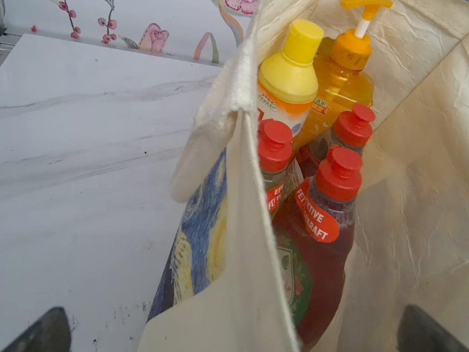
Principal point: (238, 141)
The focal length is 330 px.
Where is the yellow-capped bottle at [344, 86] located with respect to the camera? Answer as x, y, z in millimeters, with axes x right, y down, z forward. 104, -46, 319
